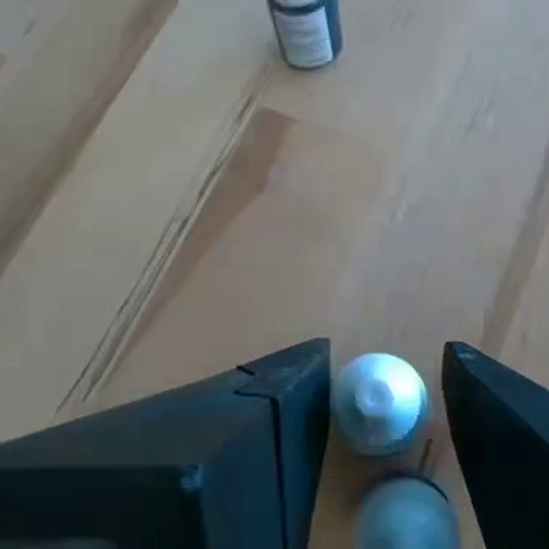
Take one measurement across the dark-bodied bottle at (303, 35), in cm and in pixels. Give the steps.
Physical span ≈ 1.9 cm
Edge pixels: (275, 35), (342, 35)
Apparent span = 342 - 275 = 67 px
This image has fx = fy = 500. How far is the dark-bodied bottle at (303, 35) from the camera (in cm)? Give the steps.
Distance from the camera = focal length × physical span / apparent span = 500 × 1.9 / 67 = 14.2 cm
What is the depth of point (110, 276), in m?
0.134
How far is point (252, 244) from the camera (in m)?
0.134
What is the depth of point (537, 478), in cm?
6.4
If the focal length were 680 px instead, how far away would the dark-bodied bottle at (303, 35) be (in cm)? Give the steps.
Distance from the camera = focal length × physical span / apparent span = 680 × 1.9 / 67 = 19.3 cm
